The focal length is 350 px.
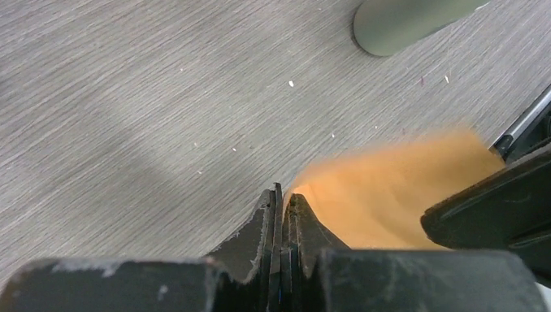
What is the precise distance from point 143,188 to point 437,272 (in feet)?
0.890

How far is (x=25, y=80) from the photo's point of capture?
25.7 centimetres

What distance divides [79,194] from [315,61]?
8.96 inches

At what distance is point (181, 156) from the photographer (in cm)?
28.7

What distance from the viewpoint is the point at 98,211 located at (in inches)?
10.46

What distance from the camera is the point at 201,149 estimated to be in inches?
11.51

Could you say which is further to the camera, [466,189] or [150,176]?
[150,176]

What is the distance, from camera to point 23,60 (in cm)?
25.7

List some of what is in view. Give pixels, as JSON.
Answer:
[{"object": "filter", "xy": [385, 195]}]

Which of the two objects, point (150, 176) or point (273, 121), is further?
point (273, 121)

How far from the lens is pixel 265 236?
9.3cm

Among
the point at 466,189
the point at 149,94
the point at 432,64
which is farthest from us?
the point at 432,64

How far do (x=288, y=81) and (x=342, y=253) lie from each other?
0.297 metres

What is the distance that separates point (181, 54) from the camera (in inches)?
11.52

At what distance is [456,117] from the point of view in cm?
38.1

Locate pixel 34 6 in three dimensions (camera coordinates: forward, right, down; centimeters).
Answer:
(26.2, -17.6, -10.9)

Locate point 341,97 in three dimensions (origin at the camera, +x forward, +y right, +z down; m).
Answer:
(0.337, 0.064, -0.056)

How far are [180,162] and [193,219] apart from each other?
47 mm
